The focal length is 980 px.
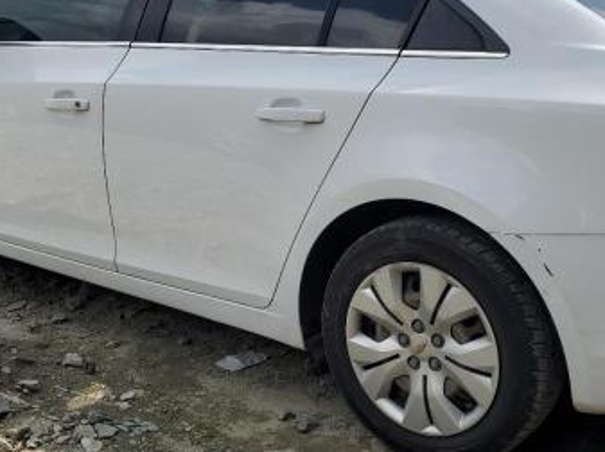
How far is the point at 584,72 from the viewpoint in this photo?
7.77ft

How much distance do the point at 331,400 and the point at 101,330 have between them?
1.05 metres

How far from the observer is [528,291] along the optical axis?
8.05 ft

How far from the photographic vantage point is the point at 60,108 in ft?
11.4

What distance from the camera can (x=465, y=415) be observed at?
2659mm

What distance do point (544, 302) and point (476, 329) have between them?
0.23 metres

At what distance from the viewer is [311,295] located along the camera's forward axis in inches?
117

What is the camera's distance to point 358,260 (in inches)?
108

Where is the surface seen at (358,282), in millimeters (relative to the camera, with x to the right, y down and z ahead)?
(158, 159, 2759)

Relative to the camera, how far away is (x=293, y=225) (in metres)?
2.89

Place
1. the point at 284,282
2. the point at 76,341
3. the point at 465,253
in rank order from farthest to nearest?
the point at 76,341
the point at 284,282
the point at 465,253

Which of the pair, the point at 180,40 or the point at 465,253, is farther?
the point at 180,40

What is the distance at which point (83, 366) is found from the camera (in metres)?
3.53

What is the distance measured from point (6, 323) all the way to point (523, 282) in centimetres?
225

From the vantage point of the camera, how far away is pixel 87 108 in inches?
133

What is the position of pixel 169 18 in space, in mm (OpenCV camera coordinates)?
(-446, -698, 3287)

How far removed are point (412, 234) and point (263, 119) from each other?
605 mm

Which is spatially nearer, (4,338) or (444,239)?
(444,239)

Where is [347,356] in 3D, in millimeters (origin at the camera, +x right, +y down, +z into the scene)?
(132, 377, 2849)

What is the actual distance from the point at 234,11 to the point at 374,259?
3.23 ft

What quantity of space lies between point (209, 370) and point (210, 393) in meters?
0.18

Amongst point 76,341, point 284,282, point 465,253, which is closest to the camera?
point 465,253

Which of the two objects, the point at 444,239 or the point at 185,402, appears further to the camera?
the point at 185,402
